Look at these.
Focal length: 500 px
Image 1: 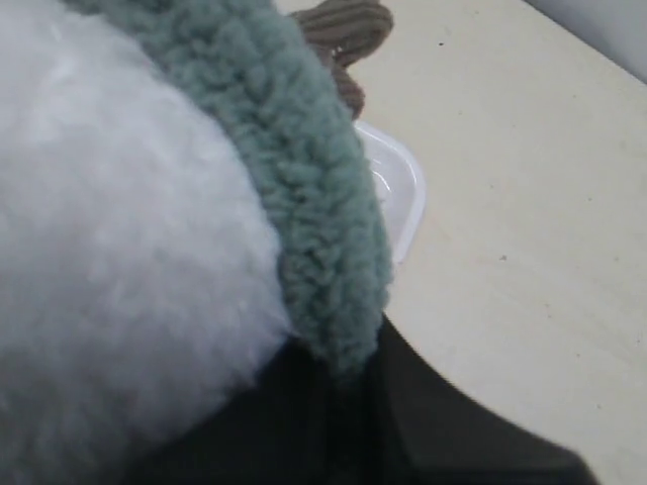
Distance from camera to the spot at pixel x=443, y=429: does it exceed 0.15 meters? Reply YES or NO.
NO.

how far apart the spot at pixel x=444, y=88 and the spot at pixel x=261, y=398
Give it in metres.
0.261 meters.

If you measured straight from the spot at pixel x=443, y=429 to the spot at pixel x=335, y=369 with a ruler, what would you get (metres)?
0.032 meters.

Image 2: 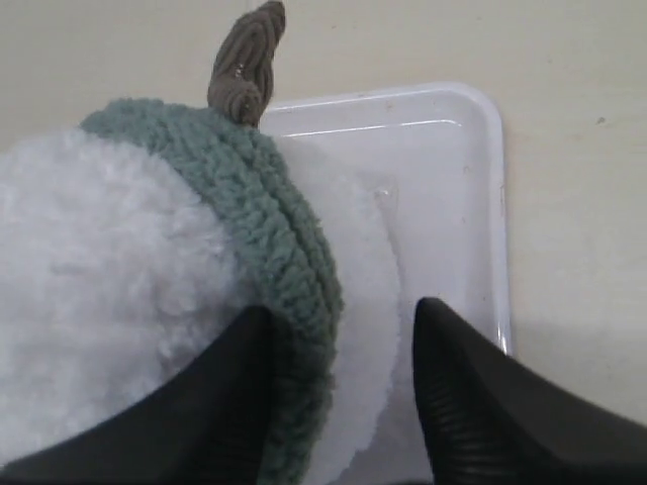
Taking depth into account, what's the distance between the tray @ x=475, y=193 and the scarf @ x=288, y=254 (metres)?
0.163 meters.

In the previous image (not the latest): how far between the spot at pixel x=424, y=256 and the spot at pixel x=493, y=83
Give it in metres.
0.121 meters.

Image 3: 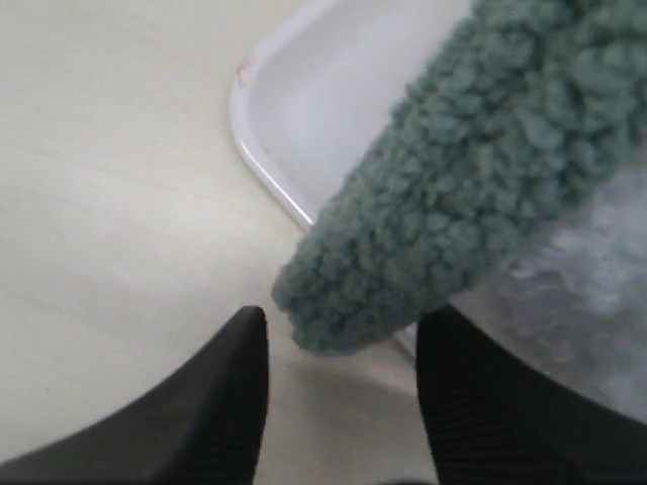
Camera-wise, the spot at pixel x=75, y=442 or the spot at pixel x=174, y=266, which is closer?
The spot at pixel x=75, y=442.

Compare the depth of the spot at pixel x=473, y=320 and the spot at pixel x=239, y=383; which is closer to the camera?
The spot at pixel x=239, y=383.

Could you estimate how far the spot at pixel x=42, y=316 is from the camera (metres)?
0.157 meters.

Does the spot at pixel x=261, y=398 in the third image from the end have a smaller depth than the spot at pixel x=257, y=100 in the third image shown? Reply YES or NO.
YES.

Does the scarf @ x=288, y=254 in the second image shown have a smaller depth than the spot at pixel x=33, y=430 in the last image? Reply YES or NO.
YES.

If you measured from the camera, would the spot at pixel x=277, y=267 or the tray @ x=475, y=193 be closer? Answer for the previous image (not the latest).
The spot at pixel x=277, y=267.

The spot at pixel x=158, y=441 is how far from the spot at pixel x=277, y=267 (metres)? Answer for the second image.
0.060 meters.

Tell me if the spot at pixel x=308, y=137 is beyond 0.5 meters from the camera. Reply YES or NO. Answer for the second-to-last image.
NO.

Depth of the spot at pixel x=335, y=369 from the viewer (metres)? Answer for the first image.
0.093 meters.

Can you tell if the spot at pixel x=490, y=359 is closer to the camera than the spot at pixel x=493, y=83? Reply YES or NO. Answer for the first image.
YES.

